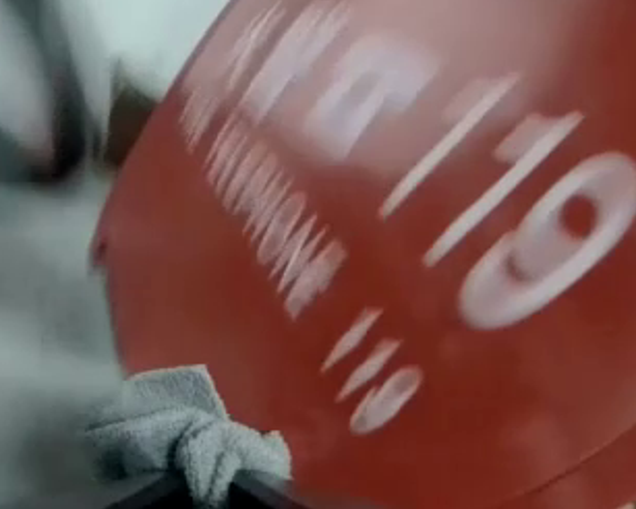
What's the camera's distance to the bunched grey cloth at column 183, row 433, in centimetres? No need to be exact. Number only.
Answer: 9
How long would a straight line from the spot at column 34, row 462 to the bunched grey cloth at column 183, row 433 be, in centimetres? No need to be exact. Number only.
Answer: 14
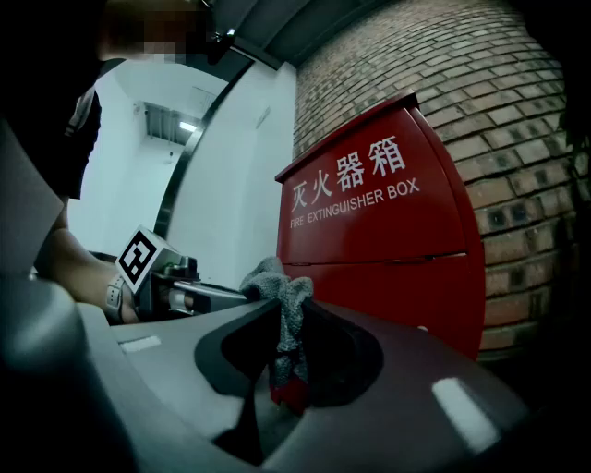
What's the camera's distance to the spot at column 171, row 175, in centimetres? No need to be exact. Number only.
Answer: 49
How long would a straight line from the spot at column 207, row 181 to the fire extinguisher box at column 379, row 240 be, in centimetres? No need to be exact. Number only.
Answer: 74
